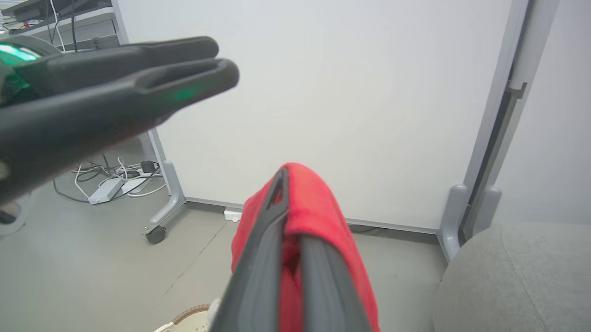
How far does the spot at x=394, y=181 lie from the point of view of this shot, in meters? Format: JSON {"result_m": 0.639}
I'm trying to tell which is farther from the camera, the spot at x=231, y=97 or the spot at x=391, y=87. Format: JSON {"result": "spot at x=231, y=97"}
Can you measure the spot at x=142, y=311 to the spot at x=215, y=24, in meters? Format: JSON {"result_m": 0.784}
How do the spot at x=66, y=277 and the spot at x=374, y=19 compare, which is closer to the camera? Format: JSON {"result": "spot at x=374, y=19"}
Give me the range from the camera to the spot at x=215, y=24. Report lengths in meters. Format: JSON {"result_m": 0.577}
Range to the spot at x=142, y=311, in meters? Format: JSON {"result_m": 0.583}
